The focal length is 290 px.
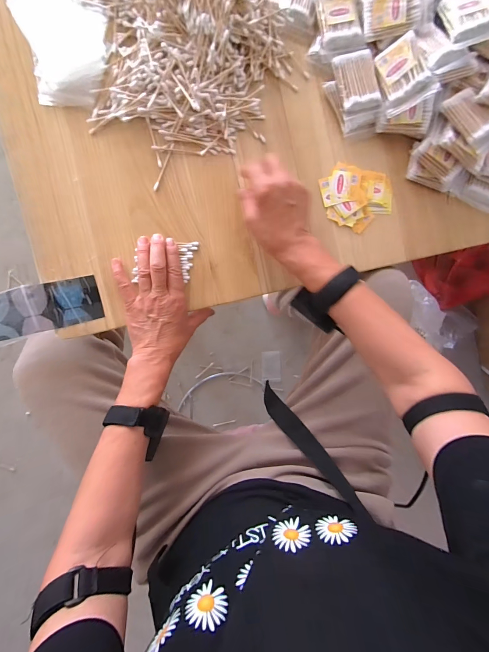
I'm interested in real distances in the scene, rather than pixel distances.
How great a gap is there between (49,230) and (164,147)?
193 mm

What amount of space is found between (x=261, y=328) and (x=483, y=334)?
0.787 m

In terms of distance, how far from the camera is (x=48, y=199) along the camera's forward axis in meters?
0.393

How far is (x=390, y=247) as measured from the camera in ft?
1.562

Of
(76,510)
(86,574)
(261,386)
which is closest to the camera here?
(86,574)

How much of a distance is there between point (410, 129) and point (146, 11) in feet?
1.286

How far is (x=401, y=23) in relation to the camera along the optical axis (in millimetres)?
406

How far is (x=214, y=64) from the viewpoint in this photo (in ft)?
1.255

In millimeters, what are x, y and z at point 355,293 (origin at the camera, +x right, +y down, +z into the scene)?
(125, -36, 332)

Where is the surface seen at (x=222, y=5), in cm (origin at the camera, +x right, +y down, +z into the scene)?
(-2.7, -40.1, 36.9)

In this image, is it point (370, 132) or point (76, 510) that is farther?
point (370, 132)

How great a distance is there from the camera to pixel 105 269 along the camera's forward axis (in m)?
0.409

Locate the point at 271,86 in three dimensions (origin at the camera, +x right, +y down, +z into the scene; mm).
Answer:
(40, -352, 433)

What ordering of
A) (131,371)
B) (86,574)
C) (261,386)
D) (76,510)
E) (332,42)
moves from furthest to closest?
1. (261,386)
2. (332,42)
3. (131,371)
4. (76,510)
5. (86,574)

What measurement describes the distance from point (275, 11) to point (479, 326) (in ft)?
3.665

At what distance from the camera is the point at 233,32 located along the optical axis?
39.0 centimetres

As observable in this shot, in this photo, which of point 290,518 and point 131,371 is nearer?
point 290,518

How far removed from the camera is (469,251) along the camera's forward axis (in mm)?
926

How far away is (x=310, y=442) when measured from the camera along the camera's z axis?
42.1 centimetres

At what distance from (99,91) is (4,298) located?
302 mm

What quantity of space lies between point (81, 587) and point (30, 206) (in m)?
0.430

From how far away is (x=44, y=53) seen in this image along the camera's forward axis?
1.240ft

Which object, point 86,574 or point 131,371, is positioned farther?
point 131,371
